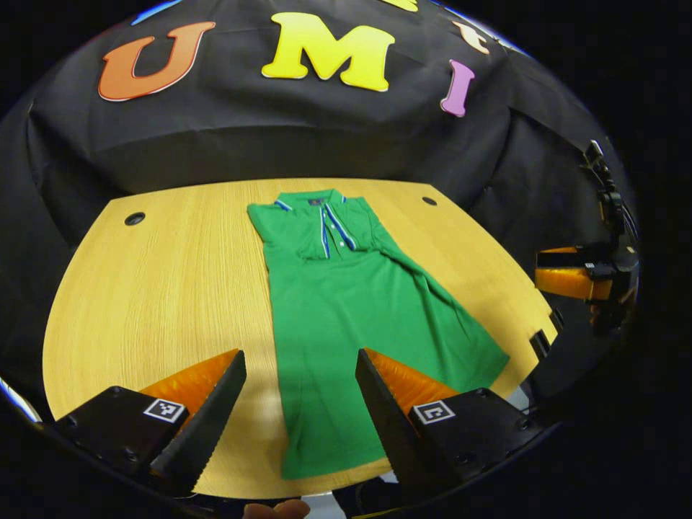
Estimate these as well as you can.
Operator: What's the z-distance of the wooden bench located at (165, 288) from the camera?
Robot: 25 cm
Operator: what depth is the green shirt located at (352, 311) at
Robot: 30 cm
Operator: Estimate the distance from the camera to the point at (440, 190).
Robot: 82 cm
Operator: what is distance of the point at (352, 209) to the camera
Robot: 51 cm
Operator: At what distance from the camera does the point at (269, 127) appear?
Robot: 45 cm
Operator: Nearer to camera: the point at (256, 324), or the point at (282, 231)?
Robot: The point at (256, 324)
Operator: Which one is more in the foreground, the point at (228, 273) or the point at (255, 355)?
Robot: The point at (255, 355)
